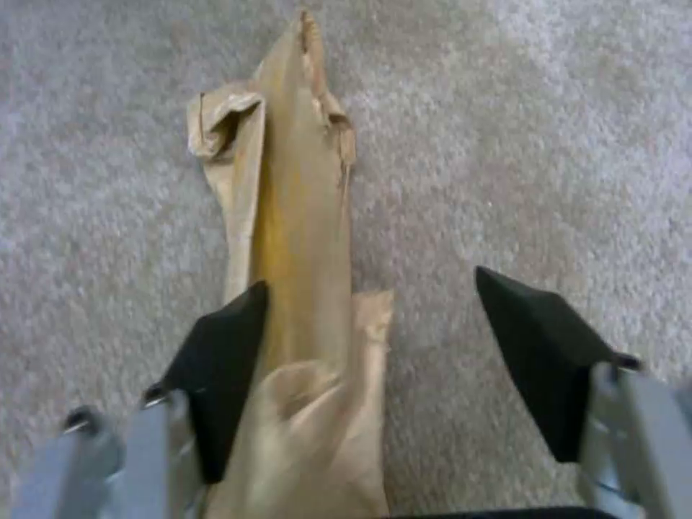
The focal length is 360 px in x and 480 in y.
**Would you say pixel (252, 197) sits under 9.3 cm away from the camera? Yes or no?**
no

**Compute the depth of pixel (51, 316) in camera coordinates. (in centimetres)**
about 13 cm

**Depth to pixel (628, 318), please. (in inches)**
about 6 in

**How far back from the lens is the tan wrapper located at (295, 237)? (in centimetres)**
about 16 cm

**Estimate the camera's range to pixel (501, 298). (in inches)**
about 5 in

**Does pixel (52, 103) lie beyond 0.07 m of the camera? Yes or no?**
yes

